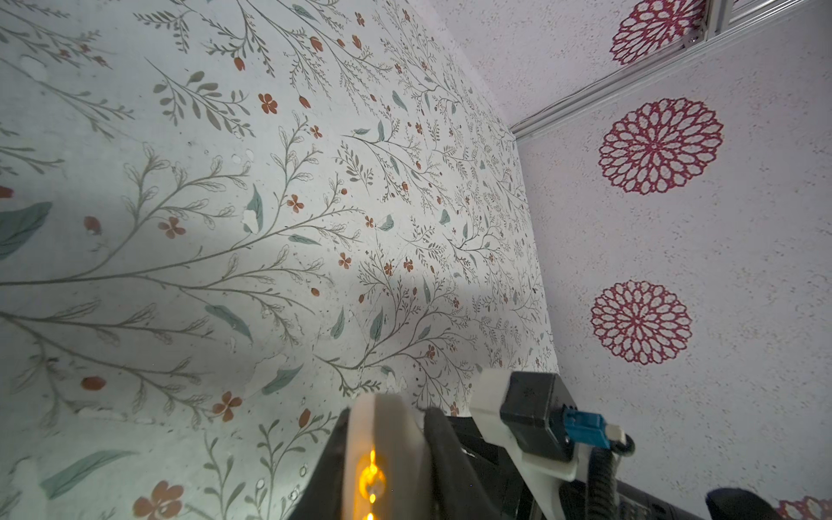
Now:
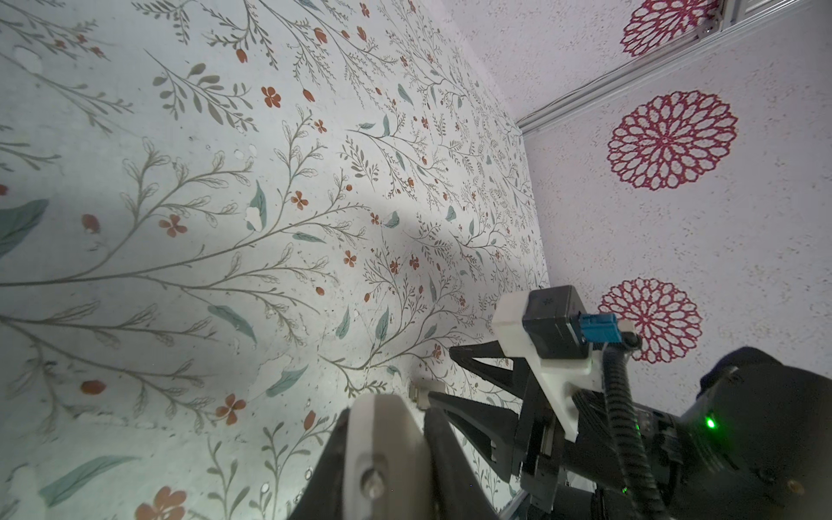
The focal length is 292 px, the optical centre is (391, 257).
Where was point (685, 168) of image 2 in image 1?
[674, 173]
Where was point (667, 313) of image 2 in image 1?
[658, 315]
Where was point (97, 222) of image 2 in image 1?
[98, 223]
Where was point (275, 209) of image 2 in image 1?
[271, 211]
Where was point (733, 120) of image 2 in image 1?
[719, 126]
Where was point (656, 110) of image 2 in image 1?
[645, 117]
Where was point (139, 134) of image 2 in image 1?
[139, 140]
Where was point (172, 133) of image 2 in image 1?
[172, 138]
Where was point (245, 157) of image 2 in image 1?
[243, 162]
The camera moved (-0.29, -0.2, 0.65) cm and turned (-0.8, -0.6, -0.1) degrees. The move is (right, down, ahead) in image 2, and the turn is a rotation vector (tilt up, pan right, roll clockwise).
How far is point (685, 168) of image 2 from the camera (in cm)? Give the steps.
Match in image 1: (674, 173)
Lens distortion: small
With the camera's turn undone = (674, 173) rotated by (0.8, 0.6, 0.1) degrees = (681, 168)
Disparity in x = 681 − 685 = -4 px, too small to triangulate
Depth by eye ≈ 62.0 cm
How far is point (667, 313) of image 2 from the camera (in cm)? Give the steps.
Match in image 1: (658, 315)
Lens distortion: small
With the camera's turn undone = (658, 315) rotated by (0.8, 0.6, 0.1) degrees = (663, 312)
Disparity in x = 663 − 667 = -4 px, too small to triangulate
Depth by eye ≈ 61.2 cm
